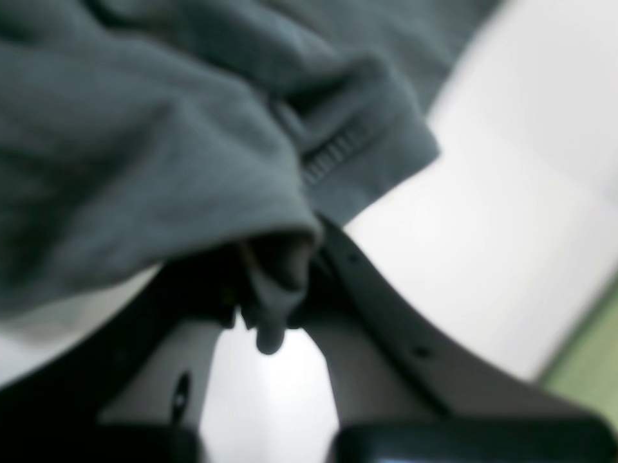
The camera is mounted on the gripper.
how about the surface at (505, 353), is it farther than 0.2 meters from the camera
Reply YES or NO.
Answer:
YES.
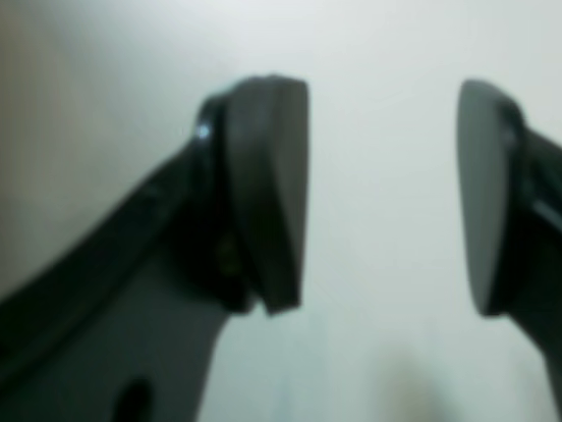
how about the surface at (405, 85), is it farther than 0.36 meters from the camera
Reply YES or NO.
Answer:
NO.
